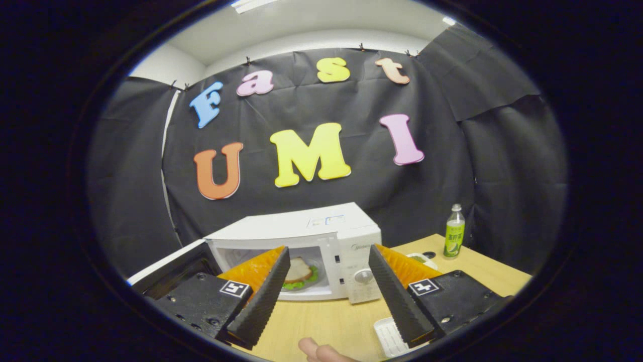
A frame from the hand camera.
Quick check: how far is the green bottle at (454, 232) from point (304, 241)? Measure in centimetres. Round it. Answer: 45 centimeters.
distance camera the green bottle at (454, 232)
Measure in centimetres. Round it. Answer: 35 centimeters.
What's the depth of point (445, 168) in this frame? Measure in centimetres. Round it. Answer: 69 centimeters.
